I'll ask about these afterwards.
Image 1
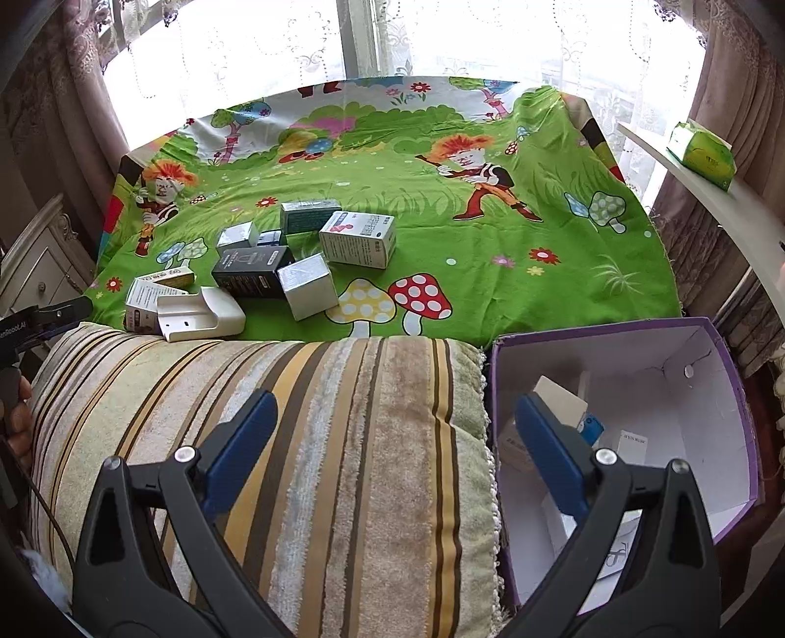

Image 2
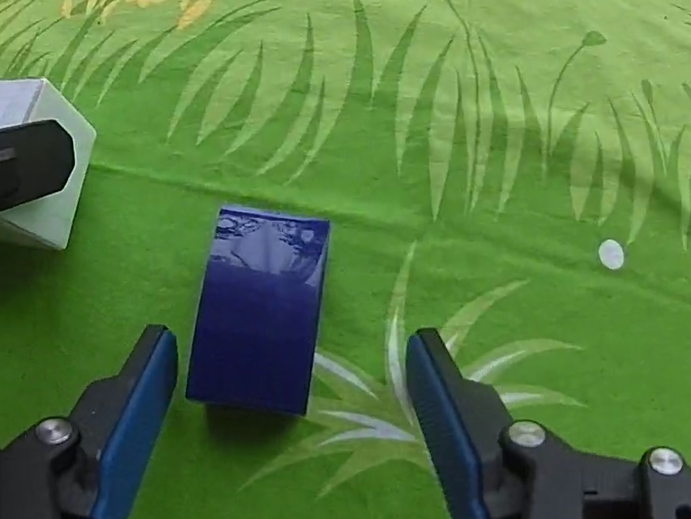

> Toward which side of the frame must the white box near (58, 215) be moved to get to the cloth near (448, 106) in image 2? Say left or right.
right
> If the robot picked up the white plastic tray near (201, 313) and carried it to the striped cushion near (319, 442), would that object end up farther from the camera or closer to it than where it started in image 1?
closer
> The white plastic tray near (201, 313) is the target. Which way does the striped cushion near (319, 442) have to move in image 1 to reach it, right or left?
left
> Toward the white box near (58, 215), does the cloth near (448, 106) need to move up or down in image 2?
down
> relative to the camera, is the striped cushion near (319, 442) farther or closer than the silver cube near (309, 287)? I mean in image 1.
closer
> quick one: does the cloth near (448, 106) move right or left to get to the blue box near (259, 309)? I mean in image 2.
left
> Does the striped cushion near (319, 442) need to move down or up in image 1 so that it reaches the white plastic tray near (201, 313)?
up
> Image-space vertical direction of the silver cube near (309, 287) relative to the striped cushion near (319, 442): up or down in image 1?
up
